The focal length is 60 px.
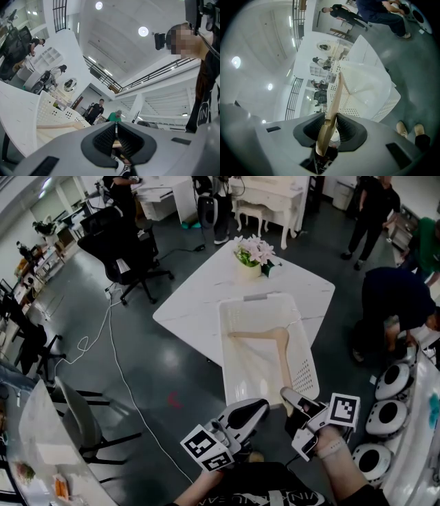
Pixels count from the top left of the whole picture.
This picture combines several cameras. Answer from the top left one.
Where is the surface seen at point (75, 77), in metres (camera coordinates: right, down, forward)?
(-1.417, -0.430, 2.338)

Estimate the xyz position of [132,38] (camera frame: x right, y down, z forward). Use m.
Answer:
(1.501, -3.584, 3.537)

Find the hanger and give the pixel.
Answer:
(61,126)

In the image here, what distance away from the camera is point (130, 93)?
2743mm

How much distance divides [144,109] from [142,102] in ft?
5.313

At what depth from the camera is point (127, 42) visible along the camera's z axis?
4.003 m

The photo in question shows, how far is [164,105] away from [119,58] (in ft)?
17.012

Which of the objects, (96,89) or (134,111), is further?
(96,89)

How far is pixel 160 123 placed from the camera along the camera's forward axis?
1.291 meters

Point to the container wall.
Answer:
(53, 110)

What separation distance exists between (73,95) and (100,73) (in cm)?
309.7

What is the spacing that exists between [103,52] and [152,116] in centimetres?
646.7

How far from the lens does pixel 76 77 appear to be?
93.18 inches

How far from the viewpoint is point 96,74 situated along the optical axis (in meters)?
4.518

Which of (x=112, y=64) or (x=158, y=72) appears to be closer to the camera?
(x=158, y=72)

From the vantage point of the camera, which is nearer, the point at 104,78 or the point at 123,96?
the point at 123,96

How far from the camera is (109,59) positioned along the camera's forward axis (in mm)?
6075

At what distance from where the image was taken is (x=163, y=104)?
2.087 meters

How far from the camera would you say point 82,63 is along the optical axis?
259.3cm
